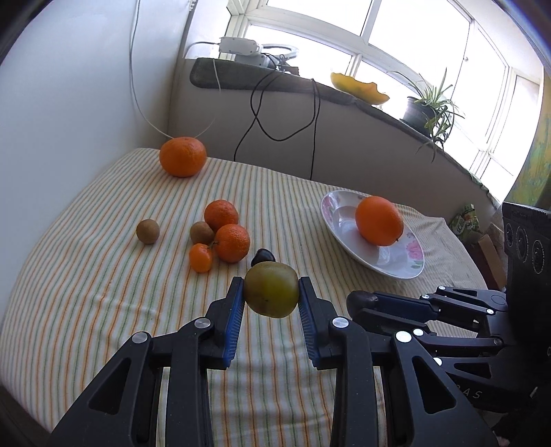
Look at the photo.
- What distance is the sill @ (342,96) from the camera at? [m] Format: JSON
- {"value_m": 0.438}
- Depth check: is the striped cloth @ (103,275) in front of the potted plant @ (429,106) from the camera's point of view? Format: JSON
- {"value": true}
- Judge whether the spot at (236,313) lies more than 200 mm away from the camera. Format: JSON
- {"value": false}
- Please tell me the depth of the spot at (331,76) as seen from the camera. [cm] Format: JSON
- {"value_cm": 50.0}
